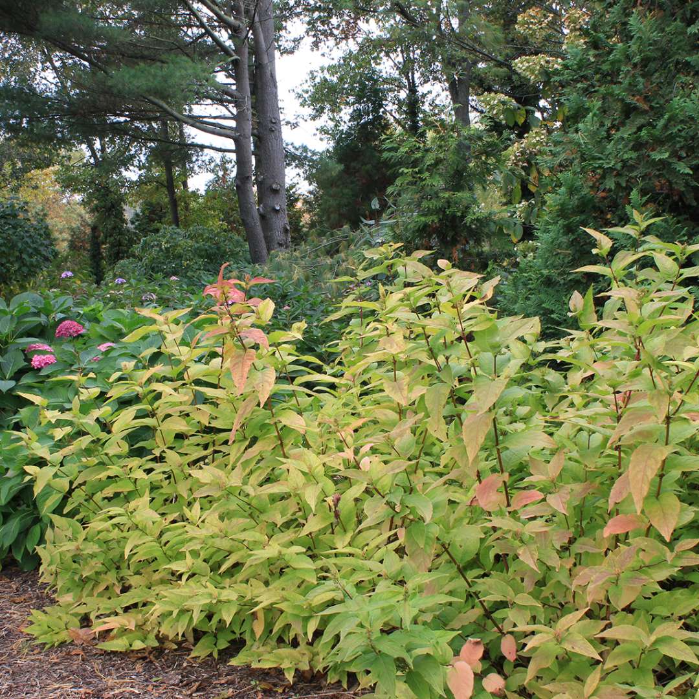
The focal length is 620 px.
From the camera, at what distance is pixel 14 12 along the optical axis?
10.8 metres

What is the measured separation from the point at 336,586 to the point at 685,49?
10.00ft

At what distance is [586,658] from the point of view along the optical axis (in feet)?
4.88

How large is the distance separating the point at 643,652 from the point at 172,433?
5.31ft

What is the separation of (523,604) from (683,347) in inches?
27.3

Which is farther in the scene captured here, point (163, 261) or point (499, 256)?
point (163, 261)

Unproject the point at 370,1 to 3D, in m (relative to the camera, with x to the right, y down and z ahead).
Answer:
(0.64, -10.61, 18.98)

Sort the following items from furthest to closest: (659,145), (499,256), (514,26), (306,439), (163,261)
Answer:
(514,26), (163,261), (499,256), (659,145), (306,439)

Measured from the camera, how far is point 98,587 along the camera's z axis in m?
2.29

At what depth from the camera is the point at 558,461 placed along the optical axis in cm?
148

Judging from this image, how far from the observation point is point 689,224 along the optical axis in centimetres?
302

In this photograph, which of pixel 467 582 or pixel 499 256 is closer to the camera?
pixel 467 582

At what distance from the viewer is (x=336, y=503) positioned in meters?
1.78

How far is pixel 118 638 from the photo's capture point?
2127 mm

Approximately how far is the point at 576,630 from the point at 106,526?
150cm

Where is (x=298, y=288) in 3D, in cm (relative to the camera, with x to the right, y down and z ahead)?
(-46, -54, 554)

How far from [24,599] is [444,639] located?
6.84ft

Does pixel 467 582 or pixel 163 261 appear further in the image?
pixel 163 261

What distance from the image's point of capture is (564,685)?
1.41 meters

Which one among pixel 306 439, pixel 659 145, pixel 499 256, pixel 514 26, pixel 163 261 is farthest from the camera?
pixel 514 26

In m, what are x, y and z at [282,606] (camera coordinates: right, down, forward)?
(-0.19, 0.73, 1.76)

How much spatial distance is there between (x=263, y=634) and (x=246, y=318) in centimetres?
102

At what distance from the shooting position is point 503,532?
63.5 inches
